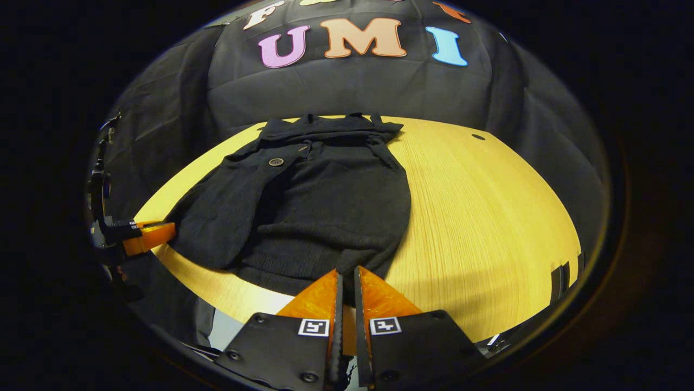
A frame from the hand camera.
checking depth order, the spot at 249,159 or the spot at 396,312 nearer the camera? That's the spot at 396,312.
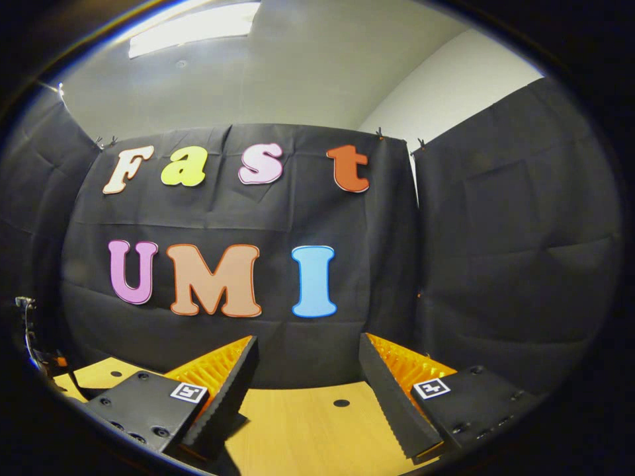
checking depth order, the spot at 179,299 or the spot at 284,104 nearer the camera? That's the spot at 179,299.
